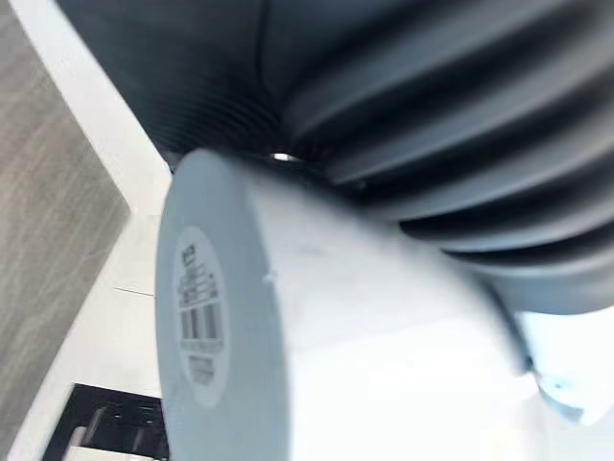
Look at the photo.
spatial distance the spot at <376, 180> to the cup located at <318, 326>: 3 cm
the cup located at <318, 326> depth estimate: 5 cm
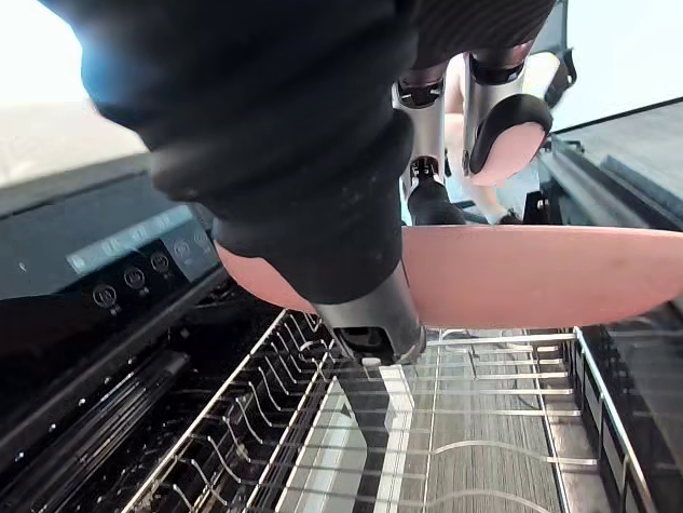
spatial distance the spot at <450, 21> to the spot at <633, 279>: 7 cm
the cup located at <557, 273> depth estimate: 9 cm
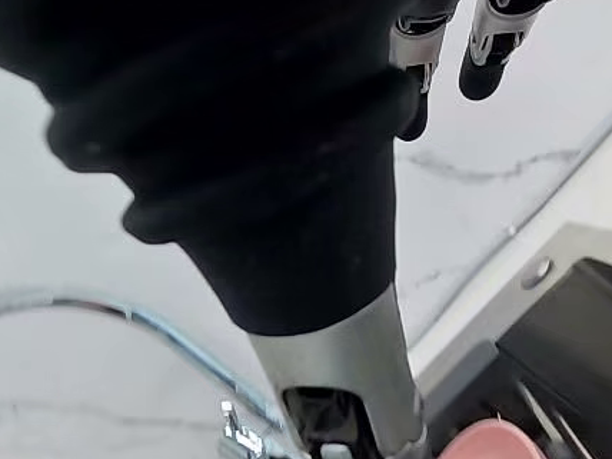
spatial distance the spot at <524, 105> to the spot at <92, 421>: 60 cm
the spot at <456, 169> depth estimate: 50 cm
